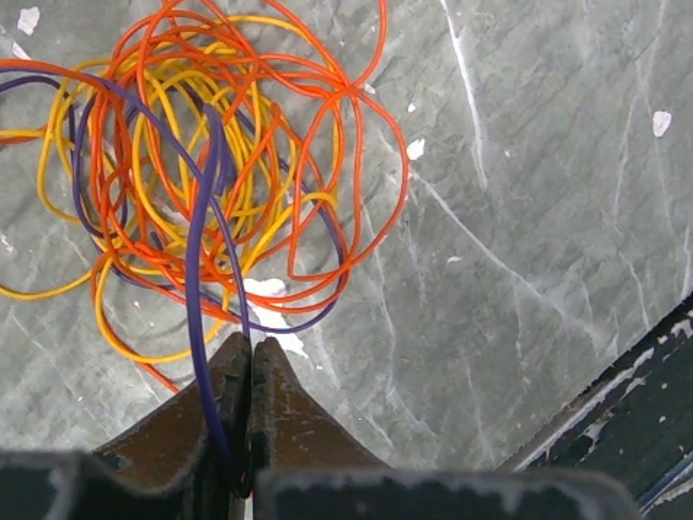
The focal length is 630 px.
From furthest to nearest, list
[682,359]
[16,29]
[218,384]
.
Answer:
[682,359], [16,29], [218,384]

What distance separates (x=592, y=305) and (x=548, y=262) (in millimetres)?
30

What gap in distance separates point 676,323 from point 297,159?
18.8cm

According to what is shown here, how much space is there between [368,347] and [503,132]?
0.099m

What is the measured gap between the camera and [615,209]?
10.71 inches

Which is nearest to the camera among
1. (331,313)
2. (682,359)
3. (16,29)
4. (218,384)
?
(218,384)

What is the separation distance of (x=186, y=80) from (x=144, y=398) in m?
0.117

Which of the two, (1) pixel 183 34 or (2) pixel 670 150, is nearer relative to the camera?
(1) pixel 183 34

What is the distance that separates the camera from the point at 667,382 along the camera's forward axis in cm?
29.8

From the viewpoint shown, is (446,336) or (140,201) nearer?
(140,201)

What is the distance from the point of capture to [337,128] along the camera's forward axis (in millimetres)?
225

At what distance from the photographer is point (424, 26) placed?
233 millimetres

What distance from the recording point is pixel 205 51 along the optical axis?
202mm

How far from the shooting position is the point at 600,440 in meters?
0.294

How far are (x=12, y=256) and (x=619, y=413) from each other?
0.263 metres

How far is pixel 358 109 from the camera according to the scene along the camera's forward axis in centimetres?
22.9

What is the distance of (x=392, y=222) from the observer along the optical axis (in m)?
0.244

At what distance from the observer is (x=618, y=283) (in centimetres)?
28.0

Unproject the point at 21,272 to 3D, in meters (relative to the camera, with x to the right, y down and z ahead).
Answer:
(-0.114, 0.004, 0.208)

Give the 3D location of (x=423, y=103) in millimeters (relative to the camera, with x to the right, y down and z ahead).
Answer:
(28, -58, 239)

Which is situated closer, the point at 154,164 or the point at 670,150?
the point at 154,164

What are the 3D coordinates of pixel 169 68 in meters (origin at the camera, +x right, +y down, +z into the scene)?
(-0.058, -0.062, 0.200)
